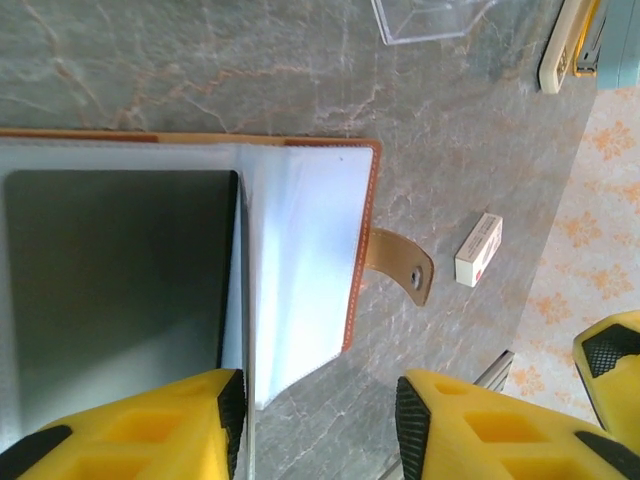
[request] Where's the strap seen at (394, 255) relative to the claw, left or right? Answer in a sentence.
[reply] The strap seen at (394, 255) lies to the gripper's right.
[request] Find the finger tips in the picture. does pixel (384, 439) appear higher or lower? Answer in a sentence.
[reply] In the picture, pixel (384, 439) appears lower than the finger tips.
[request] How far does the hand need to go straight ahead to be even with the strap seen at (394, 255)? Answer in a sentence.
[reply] Looking down the gripper's axis, the fingertips are behind the strap seen at (394, 255) by 9.0 cm.
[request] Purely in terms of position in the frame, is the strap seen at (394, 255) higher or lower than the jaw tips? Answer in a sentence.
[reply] In the frame, the strap seen at (394, 255) appears higher than the jaw tips.
